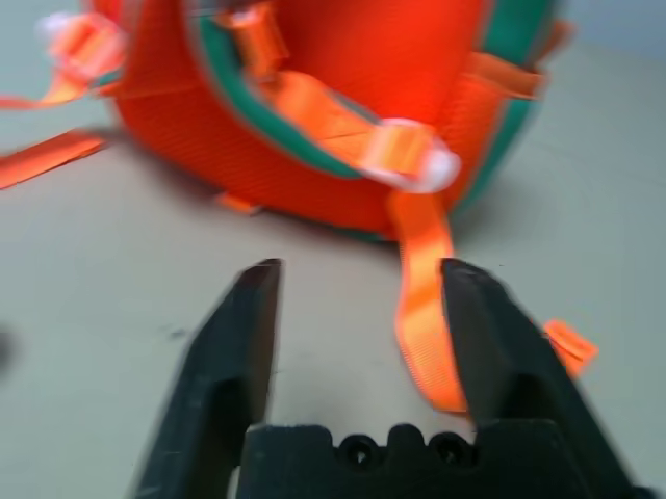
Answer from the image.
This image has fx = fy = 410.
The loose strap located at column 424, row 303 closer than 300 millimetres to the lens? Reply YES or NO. YES
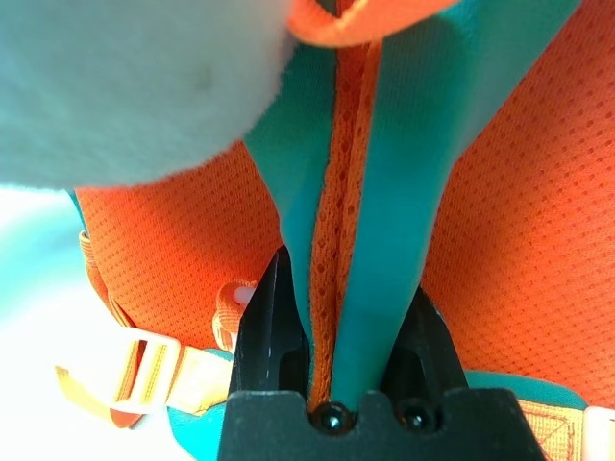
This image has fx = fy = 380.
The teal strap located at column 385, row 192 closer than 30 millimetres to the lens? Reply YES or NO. NO
